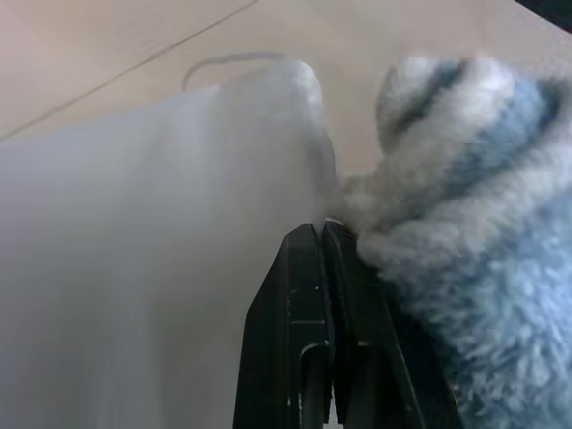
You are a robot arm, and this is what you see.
For this image, is the camera closer to the spot at pixel 71,112 or not, when compared with the spot at pixel 465,264? Yes or no?
no
Any idea how far the spot at pixel 285,262 is from the spot at pixel 399,274? Give it in millimetres.
21 mm
Work out how far the spot at pixel 442,61 is from the camera's viewpoint. Give it in millimetres.
72 mm
Looking at this photo, what's the depth of the spot at pixel 459,119? Give it in millimetres.
65 mm
Is the spot at pixel 492,377 more distant from the camera than 90 mm? Yes or no?
no
What's the depth to the spot at pixel 285,262? Give it in millimetres.
69 mm
